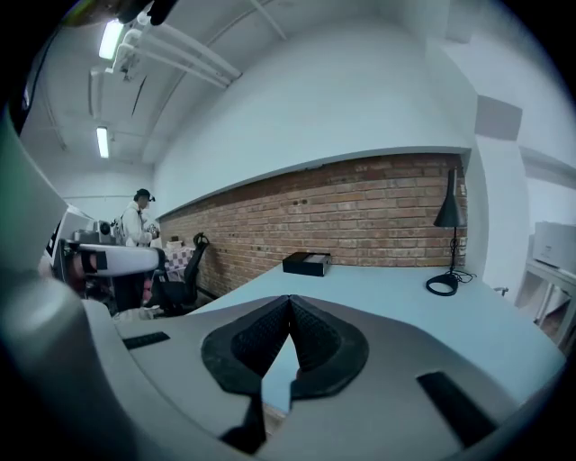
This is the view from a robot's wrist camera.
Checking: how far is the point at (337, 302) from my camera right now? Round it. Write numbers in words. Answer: nineteen inches
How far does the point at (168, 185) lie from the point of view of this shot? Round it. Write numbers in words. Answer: eighty inches
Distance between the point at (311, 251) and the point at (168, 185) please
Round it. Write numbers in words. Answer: one hundred thirteen inches
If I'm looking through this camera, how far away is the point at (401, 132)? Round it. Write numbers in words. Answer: nineteen inches
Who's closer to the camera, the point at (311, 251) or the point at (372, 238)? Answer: the point at (372, 238)
